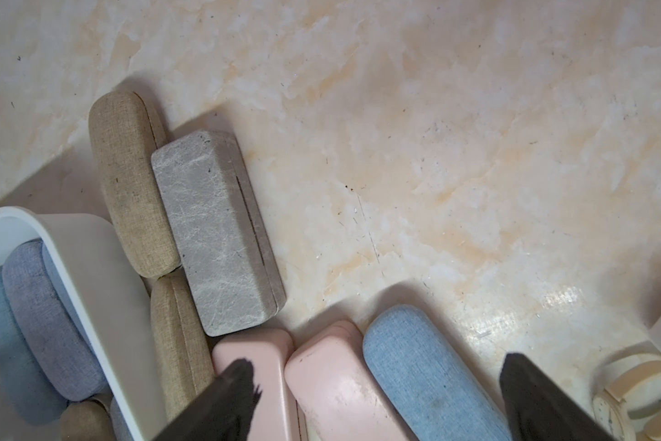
You're looking through the wrist camera. How would you move to aim straight at the watch near (644,403)? A rough figure will do. Write numbers in words.
Twenty centimetres to the right, fourteen centimetres down.
From the tips of the fingers, how far forward along the approach axis is the watch near (644,403)? A rough figure will do. Write numbers in words.
Eight centimetres.
